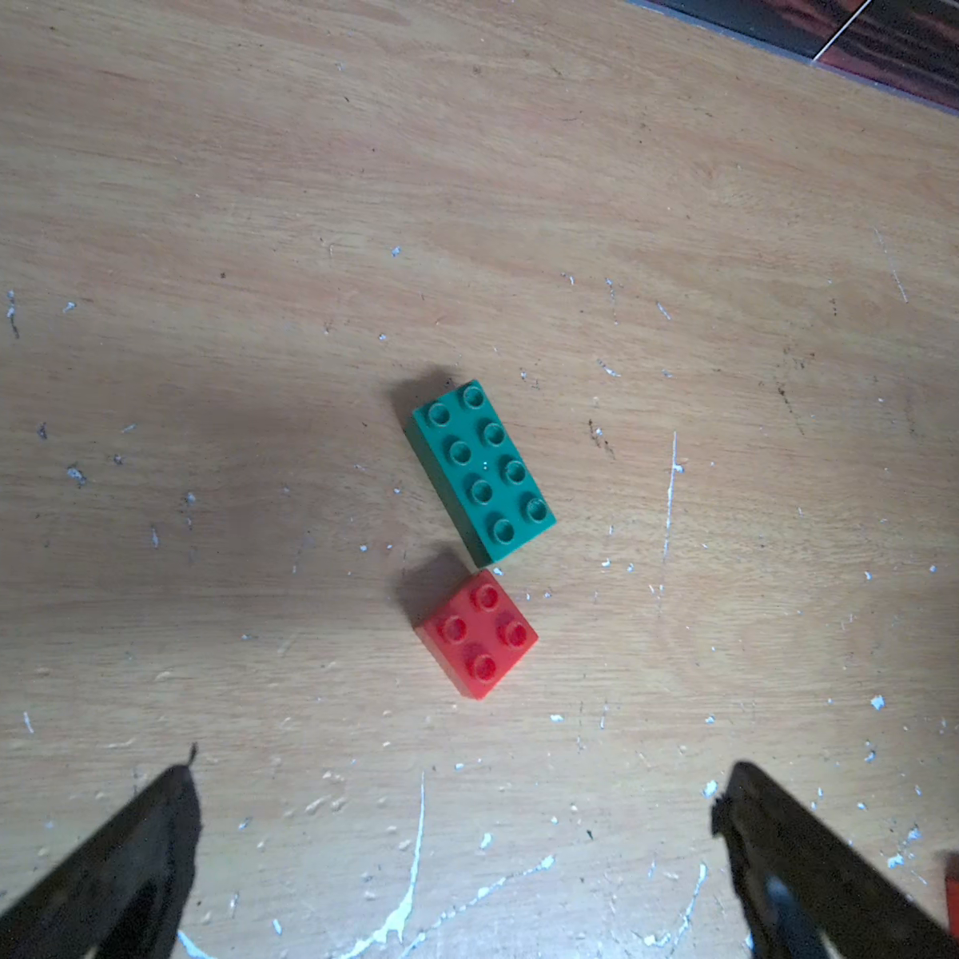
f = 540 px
- How wide is the teal brick at pixel (470,457) from the gripper's point of view, in m? No need to be exact.
= 0.04
- Estimate the actual length of the teal brick at pixel (470,457). I need it in m. No need to be exact.
= 0.06
- Range to the teal brick at pixel (470,457), in m? No need to be exact.
= 0.21
